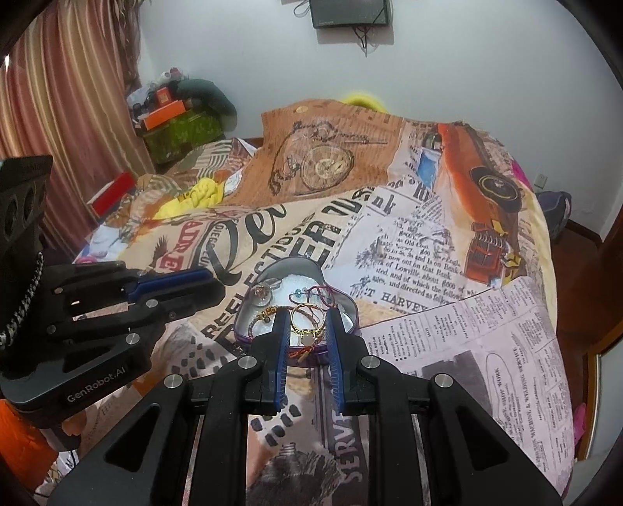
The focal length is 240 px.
(1) Which of the spot at (133,122) and the spot at (494,320) is at the front, depth-wise?
Solution: spot at (494,320)
(2) What's the distance to the spot at (468,194) from the camera position (inches)?
Solution: 17.0
(3) Pick the farther one: the spot at (164,102) or the spot at (204,259).
Solution: spot at (164,102)
(4) For this image, determine the depth of the spot at (136,245). Answer in inches.
Solution: 14.0
(5) Could you estimate how far the spot at (387,120) is from the camera (inches)?
Solution: 24.7
(6) What's the distance between the spot at (164,102) and the spot at (468,194) (inches)?
Solution: 63.5
(7) Can you measure the spot at (494,320) to the spot at (204,259) (inches)?
Solution: 14.0
